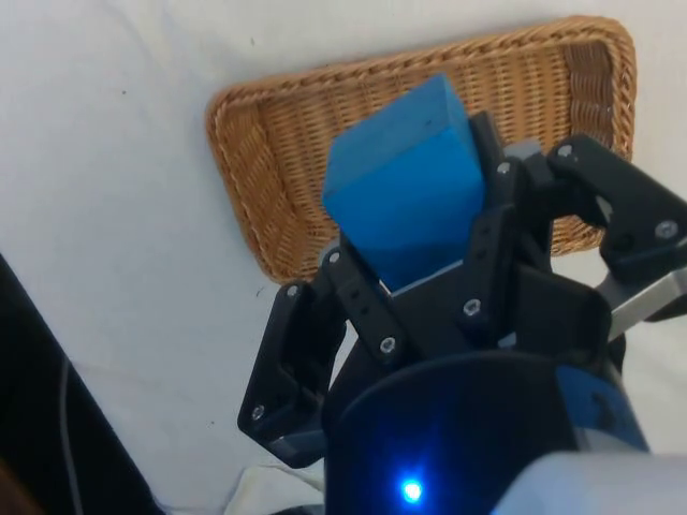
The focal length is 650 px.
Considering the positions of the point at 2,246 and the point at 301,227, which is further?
the point at 2,246

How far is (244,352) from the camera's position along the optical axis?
27.33 inches

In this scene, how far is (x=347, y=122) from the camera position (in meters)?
0.512

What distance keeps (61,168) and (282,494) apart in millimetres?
498

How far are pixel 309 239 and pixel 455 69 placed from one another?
18.9 centimetres

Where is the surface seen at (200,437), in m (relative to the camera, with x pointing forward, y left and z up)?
(0.783, 0.174, -0.201)

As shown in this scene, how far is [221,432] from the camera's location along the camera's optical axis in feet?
2.550

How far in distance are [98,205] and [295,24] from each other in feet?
0.796

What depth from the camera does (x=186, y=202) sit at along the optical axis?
0.579m

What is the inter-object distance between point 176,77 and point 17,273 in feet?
0.881

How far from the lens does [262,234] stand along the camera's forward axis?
0.531 m

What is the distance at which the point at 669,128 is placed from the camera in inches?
20.86

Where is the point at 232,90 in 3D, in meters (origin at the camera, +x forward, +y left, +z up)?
(0.444, 0.077, 0.121)

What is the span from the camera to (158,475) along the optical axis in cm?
83.2

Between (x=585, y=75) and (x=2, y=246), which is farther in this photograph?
(x=2, y=246)

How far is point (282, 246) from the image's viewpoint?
0.558 m

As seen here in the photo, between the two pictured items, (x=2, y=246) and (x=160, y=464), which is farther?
(x=160, y=464)
